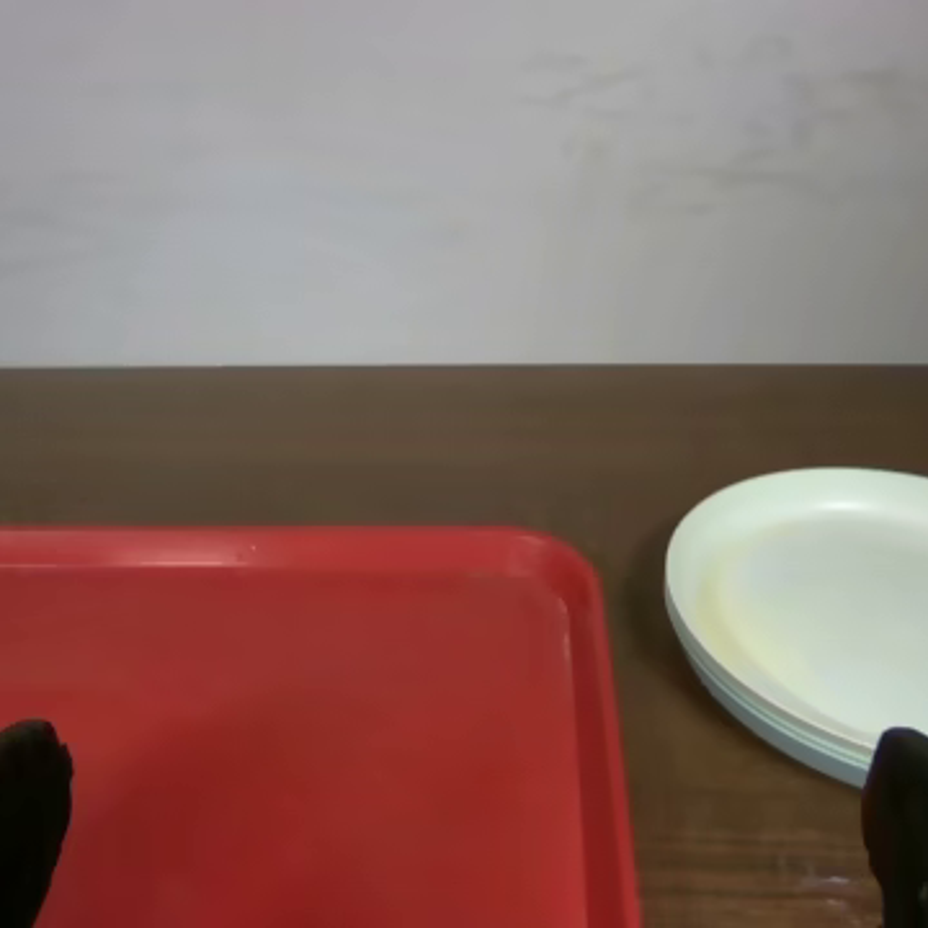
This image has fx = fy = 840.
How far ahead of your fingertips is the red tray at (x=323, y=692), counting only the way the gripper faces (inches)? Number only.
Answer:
7.7
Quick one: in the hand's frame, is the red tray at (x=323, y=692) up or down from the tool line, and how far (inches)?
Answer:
down 6.0
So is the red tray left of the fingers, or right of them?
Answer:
left
